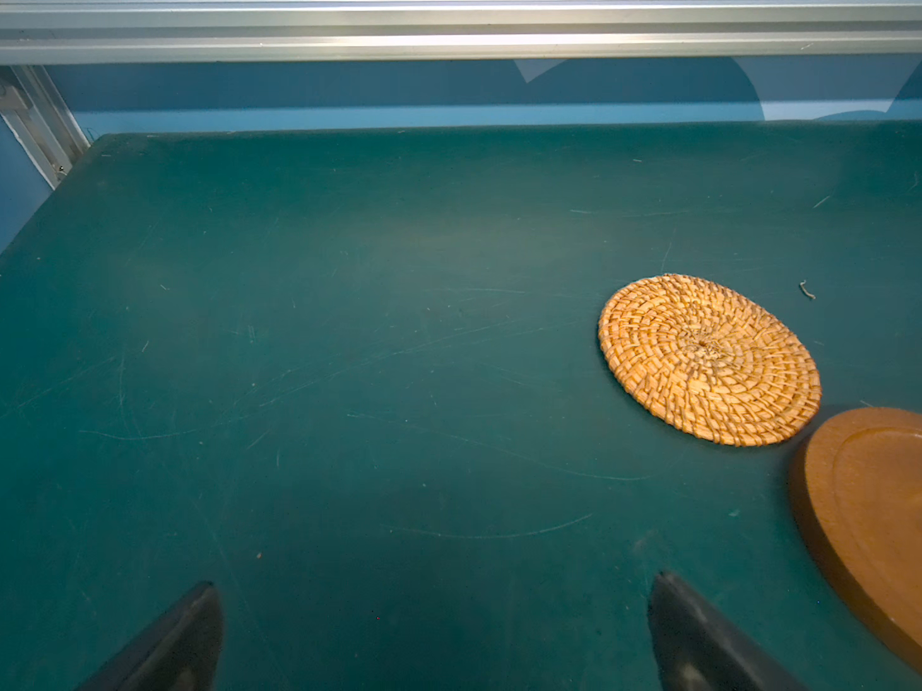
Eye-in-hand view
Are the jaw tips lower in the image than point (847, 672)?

no

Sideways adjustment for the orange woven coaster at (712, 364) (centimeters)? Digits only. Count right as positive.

14.5

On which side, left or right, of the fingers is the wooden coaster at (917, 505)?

right

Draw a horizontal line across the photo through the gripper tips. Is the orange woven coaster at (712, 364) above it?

yes

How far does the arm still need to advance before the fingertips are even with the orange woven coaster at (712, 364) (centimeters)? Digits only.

12.7

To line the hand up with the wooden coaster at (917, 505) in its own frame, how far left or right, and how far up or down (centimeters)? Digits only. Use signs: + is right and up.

[19.7, -4.0]

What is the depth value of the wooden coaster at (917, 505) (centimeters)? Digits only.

17.0

